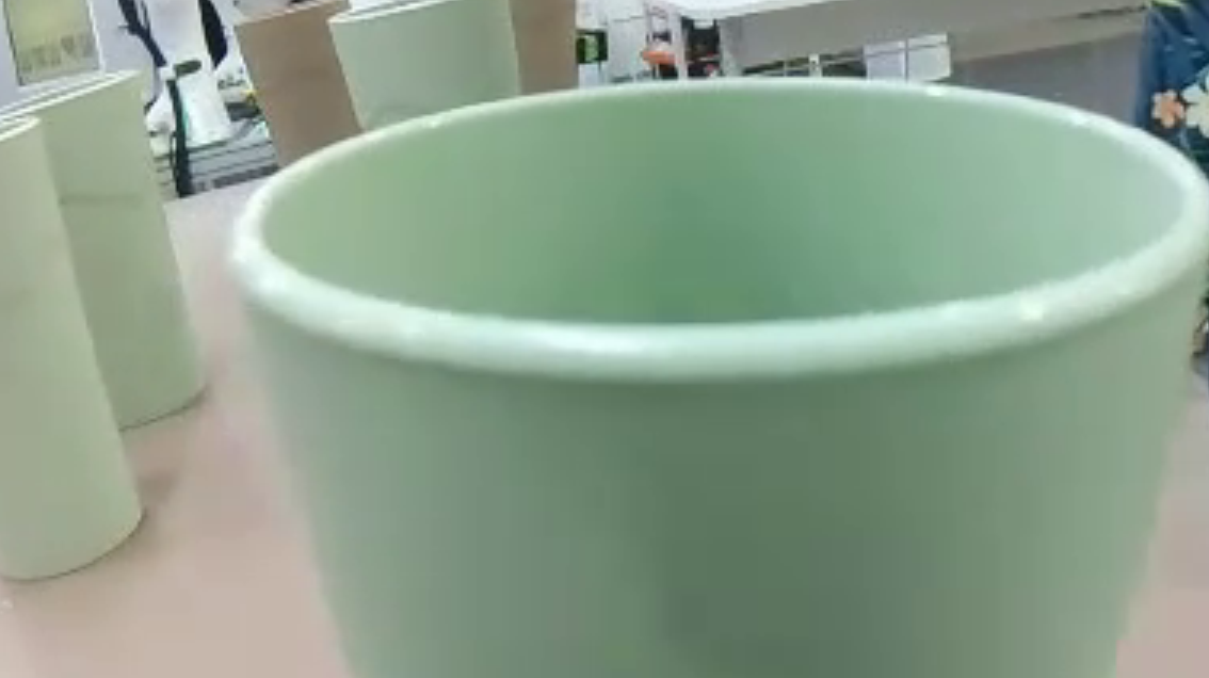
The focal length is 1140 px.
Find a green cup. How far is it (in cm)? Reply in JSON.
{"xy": [423, 55], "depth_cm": 49.4}
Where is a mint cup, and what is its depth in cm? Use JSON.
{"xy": [724, 423], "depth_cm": 5.6}
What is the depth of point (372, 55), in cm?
49.8
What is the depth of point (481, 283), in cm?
11.4
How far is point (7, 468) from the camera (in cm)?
36.2
